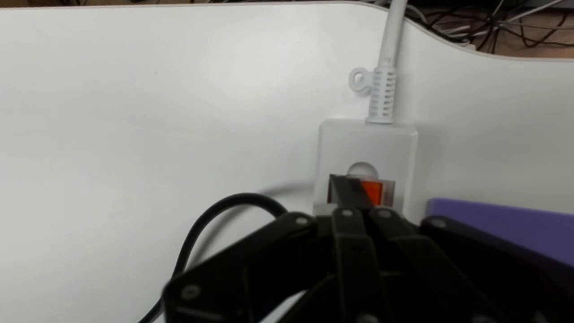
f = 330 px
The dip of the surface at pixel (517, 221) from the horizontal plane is 1 deg.
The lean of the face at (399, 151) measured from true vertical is 78 deg.
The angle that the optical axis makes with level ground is 71 deg.
